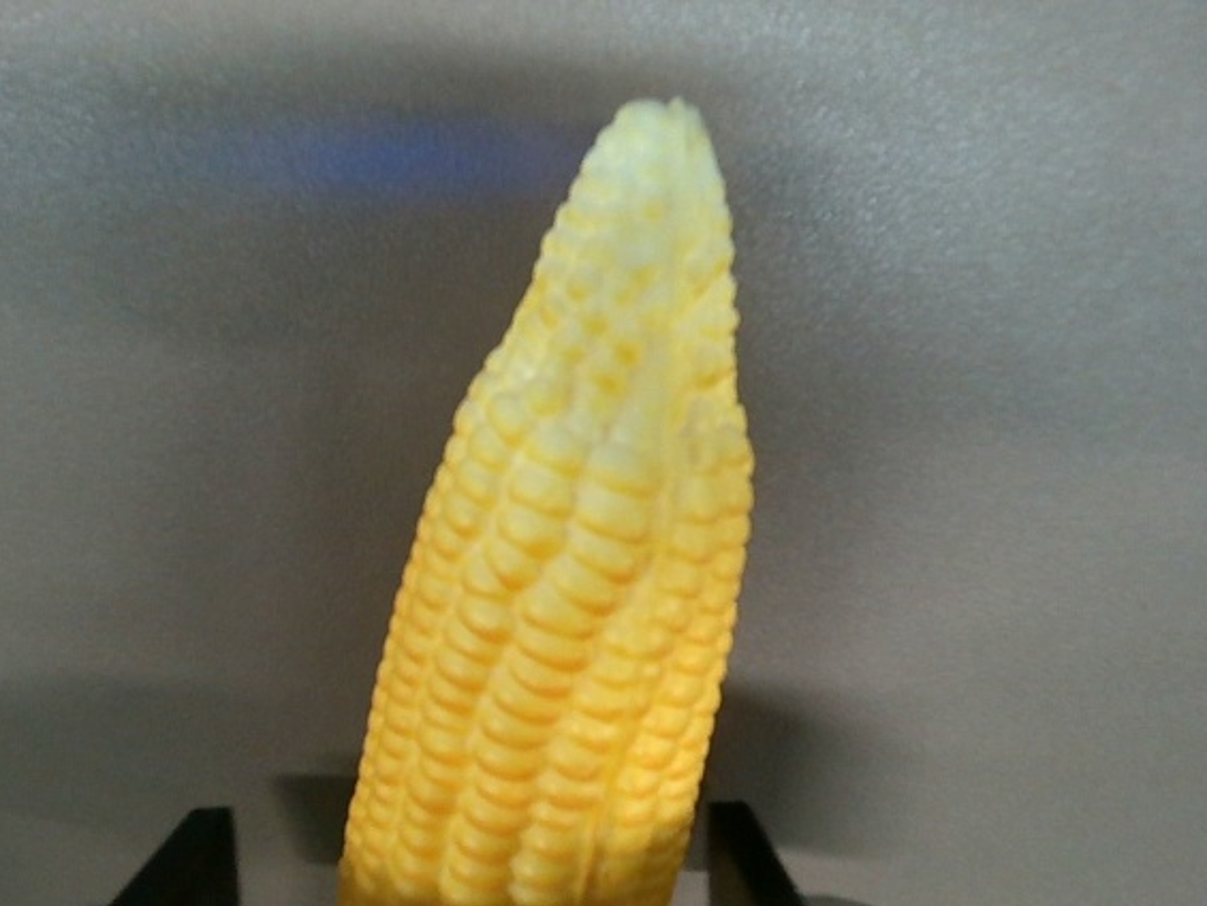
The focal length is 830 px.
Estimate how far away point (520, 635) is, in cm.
9.3
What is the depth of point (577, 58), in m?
0.10
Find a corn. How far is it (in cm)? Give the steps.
Pixel: (554, 663)
Endpoints: (414, 543), (734, 612)
Apparent size = √((734 − 414)² + (612 − 543)²) = 327 px
Real size ≈ 3.9 cm
Distance = focal length × real size ÷ apparent size = 830 × 3.9 ÷ 327 = 9.9 cm
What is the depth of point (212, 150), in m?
0.11
